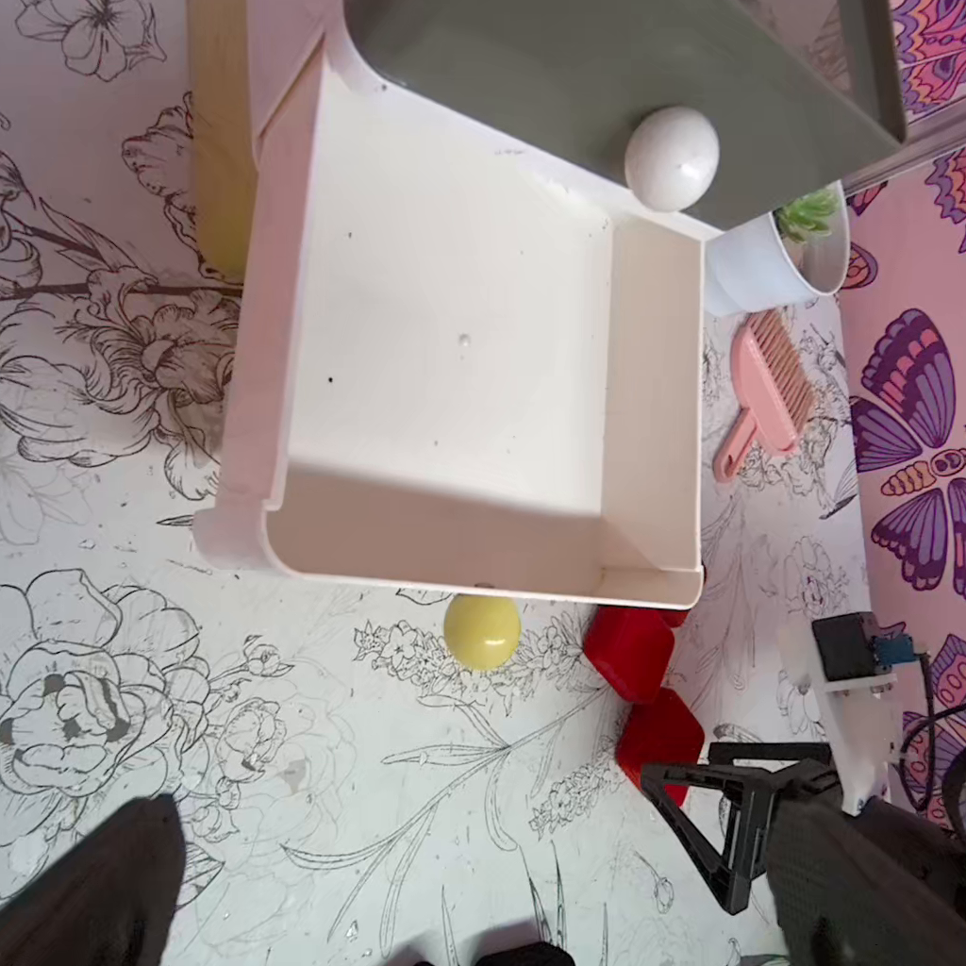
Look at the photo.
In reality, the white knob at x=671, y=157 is 0.027 m wide.
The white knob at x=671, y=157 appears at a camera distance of 0.189 m.
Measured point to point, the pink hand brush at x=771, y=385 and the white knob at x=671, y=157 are 0.443 m apart.
